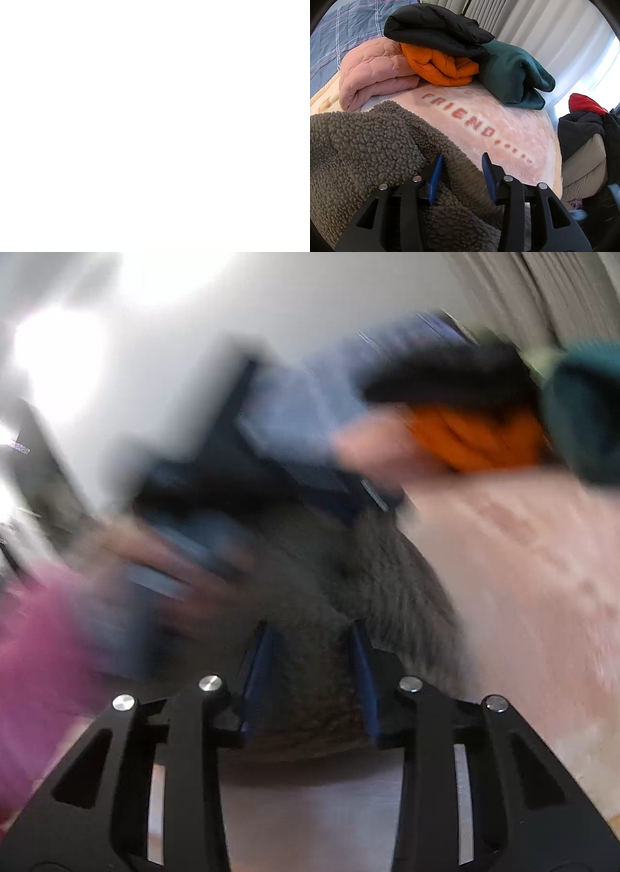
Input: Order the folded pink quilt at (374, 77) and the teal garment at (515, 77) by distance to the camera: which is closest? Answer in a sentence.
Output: Of the folded pink quilt at (374, 77) and the teal garment at (515, 77), the one in front from the camera's view is the folded pink quilt.
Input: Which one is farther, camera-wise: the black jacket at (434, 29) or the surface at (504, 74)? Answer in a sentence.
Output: Between the black jacket at (434, 29) and the surface at (504, 74), the one lying at greater depth is the surface at (504, 74).
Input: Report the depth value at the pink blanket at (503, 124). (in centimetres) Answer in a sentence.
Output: Measured from the camera, the pink blanket at (503, 124) is 24.9 centimetres away.
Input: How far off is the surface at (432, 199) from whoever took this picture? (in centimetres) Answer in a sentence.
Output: The range from the camera to the surface at (432, 199) is 6.2 centimetres.
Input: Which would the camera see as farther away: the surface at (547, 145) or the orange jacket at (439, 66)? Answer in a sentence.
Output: Of the surface at (547, 145) and the orange jacket at (439, 66), the one farther from the camera is the surface at (547, 145).
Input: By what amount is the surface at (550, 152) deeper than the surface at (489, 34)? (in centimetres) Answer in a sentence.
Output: The additional distance from the camera to the surface at (550, 152), beyond the surface at (489, 34), is 7.1 centimetres.
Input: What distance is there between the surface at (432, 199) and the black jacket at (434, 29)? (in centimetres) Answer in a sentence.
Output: The distance of the surface at (432, 199) from the black jacket at (434, 29) is about 24.2 centimetres.
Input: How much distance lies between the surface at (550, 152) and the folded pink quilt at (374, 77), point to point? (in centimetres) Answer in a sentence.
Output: Taking depth into account, the surface at (550, 152) and the folded pink quilt at (374, 77) are 47.2 centimetres apart.
